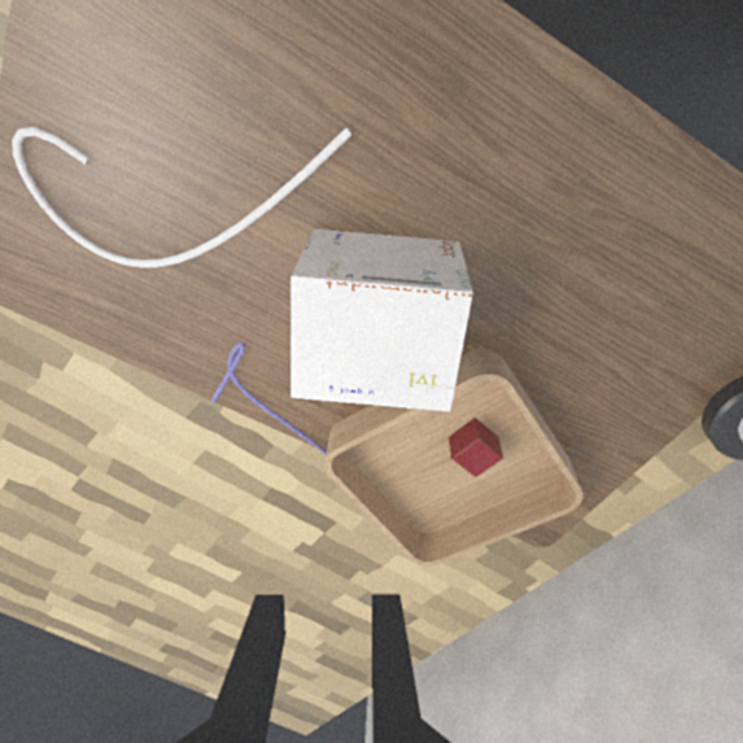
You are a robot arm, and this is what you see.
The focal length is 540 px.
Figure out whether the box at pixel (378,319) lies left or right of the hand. Right
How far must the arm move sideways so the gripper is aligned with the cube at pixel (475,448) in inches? Right 4.3 inches
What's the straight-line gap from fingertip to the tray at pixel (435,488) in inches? 16.9 inches
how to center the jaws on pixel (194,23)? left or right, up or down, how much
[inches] Left 4.0 inches; up 8.8 inches
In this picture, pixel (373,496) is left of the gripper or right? Right
